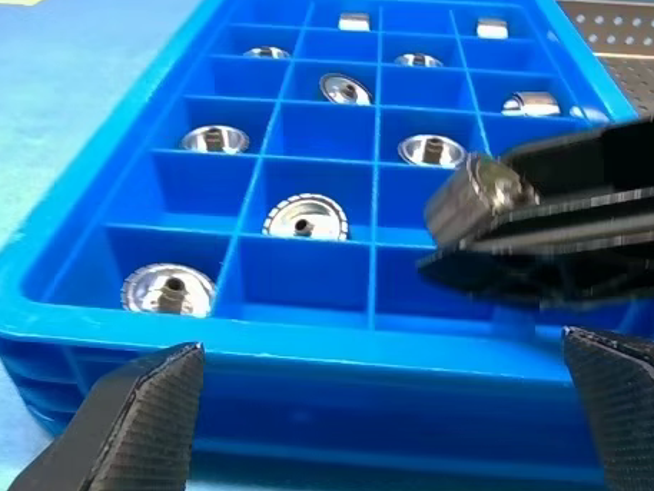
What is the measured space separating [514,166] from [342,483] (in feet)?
0.375

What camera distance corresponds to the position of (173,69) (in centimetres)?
27.5

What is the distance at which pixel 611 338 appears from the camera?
90 millimetres

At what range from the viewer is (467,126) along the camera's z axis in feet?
0.939

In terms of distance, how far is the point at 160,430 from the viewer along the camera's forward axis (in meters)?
0.081

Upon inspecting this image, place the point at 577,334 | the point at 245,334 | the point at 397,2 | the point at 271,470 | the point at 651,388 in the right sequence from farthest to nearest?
the point at 397,2 → the point at 271,470 → the point at 245,334 → the point at 577,334 → the point at 651,388

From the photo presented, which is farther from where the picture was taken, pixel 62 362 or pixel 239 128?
pixel 239 128

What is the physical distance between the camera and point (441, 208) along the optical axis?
170 mm

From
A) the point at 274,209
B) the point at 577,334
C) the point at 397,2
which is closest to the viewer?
the point at 577,334

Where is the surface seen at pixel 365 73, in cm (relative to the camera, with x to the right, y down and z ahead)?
(2.2, -9.7, 32.6)

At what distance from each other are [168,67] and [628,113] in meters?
0.209

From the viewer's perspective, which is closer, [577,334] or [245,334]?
[577,334]

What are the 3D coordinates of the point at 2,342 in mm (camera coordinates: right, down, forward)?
(-85, 26, 147)

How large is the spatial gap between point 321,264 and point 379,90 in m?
0.129

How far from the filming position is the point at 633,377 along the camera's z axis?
8.0 centimetres

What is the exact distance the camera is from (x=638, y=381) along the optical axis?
7.9cm

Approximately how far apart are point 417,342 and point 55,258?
0.114 metres

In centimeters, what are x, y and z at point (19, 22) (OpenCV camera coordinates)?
(-26.2, -19.0, 49.0)

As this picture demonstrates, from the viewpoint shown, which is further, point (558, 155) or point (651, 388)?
point (558, 155)

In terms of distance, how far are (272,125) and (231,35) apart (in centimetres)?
11.8

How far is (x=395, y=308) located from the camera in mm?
222

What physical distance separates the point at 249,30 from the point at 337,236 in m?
0.196

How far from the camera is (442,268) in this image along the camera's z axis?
0.512ft
